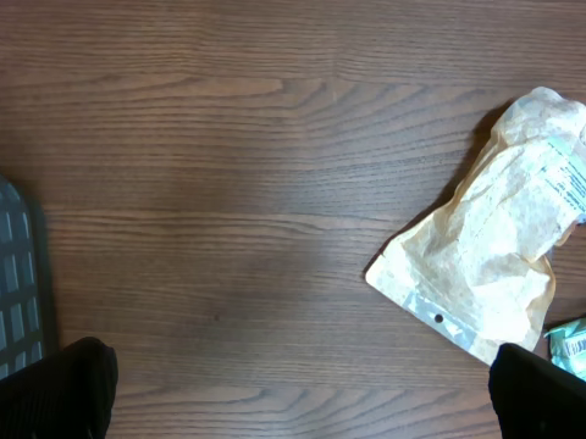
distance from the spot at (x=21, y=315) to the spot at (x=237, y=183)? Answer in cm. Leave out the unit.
19.6
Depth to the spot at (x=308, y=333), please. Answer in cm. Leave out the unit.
36.6
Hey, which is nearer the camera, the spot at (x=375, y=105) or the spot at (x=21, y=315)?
spot at (x=21, y=315)
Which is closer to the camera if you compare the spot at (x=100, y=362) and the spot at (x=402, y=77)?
spot at (x=100, y=362)
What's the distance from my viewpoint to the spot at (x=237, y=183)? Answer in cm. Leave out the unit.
36.2
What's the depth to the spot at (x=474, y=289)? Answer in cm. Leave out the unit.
32.9
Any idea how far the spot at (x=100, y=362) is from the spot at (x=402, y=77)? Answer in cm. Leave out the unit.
34.5
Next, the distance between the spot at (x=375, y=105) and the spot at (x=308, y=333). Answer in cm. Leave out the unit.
21.8
